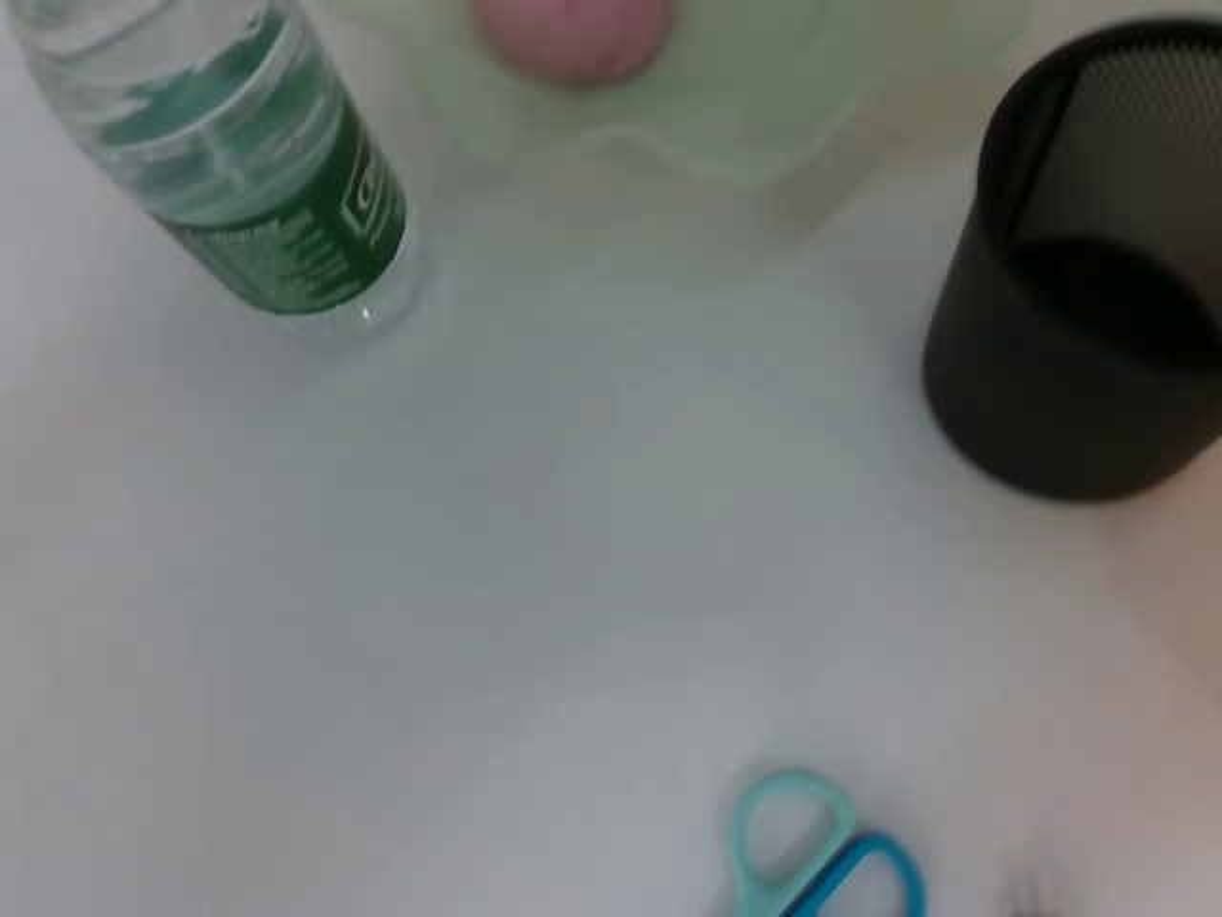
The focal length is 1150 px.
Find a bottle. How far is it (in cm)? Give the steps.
Location: (251, 161)
Edges: (132, 199), (342, 82)
Span in the image = sqrt((342 - 132)**2 + (199 - 82)**2) = 240 px
Actual span ~ 5.7 cm
Depth = focal length * actual span / span in the image = 1150 * 5.7 / 240 = 27.3 cm
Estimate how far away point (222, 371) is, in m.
0.361
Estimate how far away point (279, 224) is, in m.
0.288
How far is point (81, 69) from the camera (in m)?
0.238
